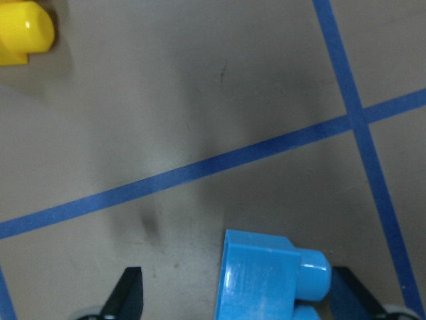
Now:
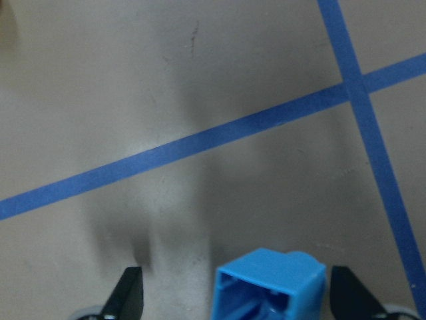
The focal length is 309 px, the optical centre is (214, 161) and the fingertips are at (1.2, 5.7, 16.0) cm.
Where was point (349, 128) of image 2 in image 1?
[351, 152]
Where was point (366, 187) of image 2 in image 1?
[365, 201]
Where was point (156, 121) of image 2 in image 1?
[187, 144]
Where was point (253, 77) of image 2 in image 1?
[272, 107]
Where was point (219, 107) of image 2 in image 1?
[242, 132]
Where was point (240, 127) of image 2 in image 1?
[260, 149]
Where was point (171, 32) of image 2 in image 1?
[204, 69]
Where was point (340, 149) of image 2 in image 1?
[343, 170]
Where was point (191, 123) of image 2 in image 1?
[217, 145]
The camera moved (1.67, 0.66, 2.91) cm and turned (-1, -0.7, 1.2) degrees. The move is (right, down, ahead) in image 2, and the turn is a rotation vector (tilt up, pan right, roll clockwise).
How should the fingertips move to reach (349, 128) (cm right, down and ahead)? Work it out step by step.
Same point in image 1: (351, 152)
Lens distortion: small
Without the rotation = (351, 152) rotated by (1, 0.7, -1.2) degrees = (355, 144)
Parallax in y = 144 - 128 = 16 px
Pixels from centre = 144 - 161 = -17 px
Depth = (focal length · move down - pixels from centre · move ahead) / parallax = (309 · 0.66 - (-17) · 2.91) / 16 = (203.94 - (-49.47)) / 16 = 253.41 / 16 = 15.8 cm
Right of the camera = (x - centre x) · depth / focal length = (349 - 214) · 15.8 / 309 = 6.9 cm
Down from the camera = (y - centre y) · depth / focal length = (128 - 161) · 15.8 / 309 = -1.7 cm
Offset = (right, down, depth) - fingertips = (6.9, -1.7, 15.8) - (1.2, 5.7, 16.0) = (5.7, -7.4, -0.2) cm
Between the fingers? no
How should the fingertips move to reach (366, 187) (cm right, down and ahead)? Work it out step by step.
Same point in image 1: (365, 201)
Lens distortion: small
Without the rotation = (365, 201) rotated by (1, 0.7, -1.2) degrees = (370, 193)
Parallax in y = 193 - 187 = 6 px, too small to triangulate
Depth ≈ 15.9 cm
Right of the camera = (x - centre x) · depth / focal length = (366 - 214) · 15.9 / 309 = 7.8 cm
Down from the camera = (y - centre y) · depth / focal length = (187 - 161) · 15.9 / 309 = 1.3 cm
Offset = (right, down, depth) - fingertips = (7.8, 1.3, 15.9) - (1.2, 5.7, 16.0) = (6.6, -4.4, -0.1) cm
Between the fingers? no
